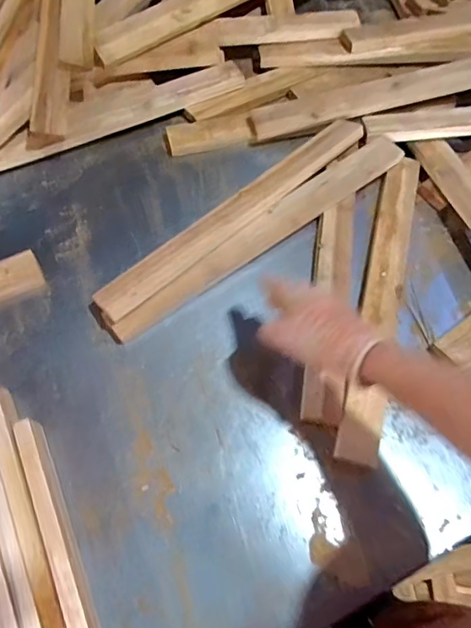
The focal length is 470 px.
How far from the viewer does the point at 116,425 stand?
1.930 ft

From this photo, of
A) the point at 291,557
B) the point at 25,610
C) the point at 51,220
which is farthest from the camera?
the point at 51,220

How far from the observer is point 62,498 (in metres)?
0.54

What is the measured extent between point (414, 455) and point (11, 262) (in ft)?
1.96

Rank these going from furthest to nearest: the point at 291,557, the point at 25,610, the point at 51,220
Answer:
1. the point at 51,220
2. the point at 291,557
3. the point at 25,610

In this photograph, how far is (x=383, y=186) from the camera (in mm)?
773

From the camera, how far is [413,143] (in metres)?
0.80

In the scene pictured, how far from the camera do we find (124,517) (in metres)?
0.54

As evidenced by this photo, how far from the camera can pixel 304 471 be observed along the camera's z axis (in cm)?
57.2

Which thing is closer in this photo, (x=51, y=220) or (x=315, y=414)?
(x=315, y=414)

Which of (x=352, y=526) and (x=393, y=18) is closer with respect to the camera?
(x=352, y=526)

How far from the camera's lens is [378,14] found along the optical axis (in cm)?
102.4

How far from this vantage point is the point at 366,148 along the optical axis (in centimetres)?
77.5

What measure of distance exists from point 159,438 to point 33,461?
5.67 inches

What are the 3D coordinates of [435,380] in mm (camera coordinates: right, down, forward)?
(178, 59, 420)

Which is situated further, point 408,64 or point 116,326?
point 408,64

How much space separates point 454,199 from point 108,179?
552 millimetres

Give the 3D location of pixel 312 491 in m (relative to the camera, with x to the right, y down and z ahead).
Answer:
(0.092, 0.211, 0.562)

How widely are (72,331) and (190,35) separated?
0.56 meters

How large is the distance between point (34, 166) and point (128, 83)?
0.771 ft

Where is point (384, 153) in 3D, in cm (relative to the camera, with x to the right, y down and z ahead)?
(24.0, -25.9, 76.1)

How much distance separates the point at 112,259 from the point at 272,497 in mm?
396

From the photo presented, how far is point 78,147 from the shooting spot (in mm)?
785
